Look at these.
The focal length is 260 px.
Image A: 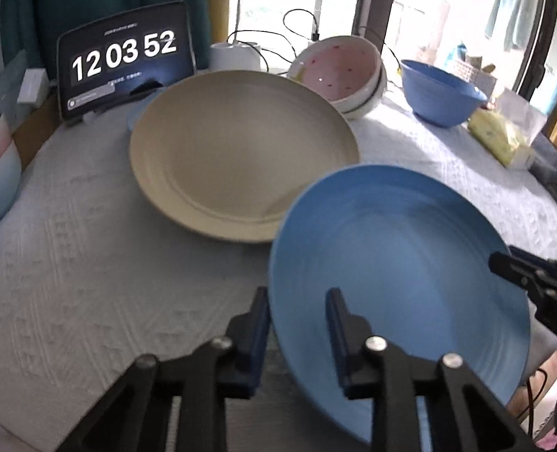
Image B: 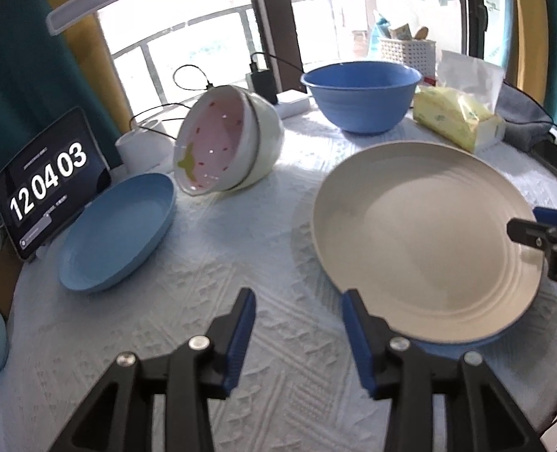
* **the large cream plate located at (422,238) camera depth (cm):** 17.7
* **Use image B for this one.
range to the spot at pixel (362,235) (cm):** 18.9
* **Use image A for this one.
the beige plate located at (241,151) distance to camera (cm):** 21.3
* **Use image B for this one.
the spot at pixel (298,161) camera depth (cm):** 30.2
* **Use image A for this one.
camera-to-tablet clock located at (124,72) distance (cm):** 30.2
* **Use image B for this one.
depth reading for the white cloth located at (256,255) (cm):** 21.3
